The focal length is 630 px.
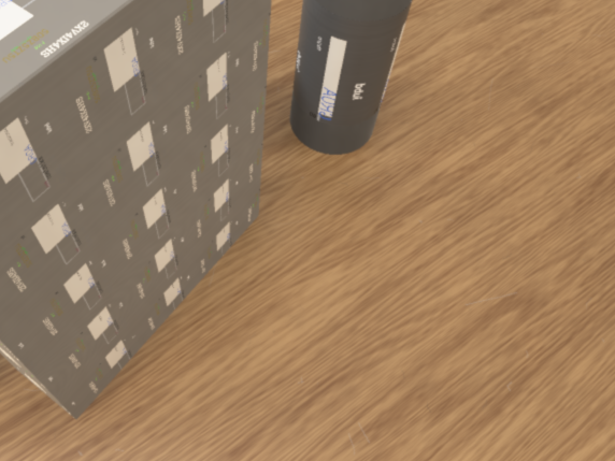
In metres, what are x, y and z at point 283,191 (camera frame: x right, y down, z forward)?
(-0.020, -0.032, 0.526)

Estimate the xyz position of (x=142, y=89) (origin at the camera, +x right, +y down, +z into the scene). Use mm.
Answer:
(-71, -60, 268)

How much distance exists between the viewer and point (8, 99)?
0.670 feet

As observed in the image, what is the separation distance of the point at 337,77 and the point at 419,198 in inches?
5.17

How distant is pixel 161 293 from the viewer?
16.71 inches

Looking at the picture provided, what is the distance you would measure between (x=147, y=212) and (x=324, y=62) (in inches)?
7.61

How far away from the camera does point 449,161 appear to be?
558 mm

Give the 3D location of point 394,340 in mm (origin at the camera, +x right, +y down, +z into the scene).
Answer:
(64, 81, 472)

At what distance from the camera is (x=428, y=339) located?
0.475 m

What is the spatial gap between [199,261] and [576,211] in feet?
1.054

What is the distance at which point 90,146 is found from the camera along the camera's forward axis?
0.850 feet

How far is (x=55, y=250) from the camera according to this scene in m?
0.281

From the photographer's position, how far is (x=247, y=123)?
386 mm

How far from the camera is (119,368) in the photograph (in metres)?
0.436

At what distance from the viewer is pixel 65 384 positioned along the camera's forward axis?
0.372 metres
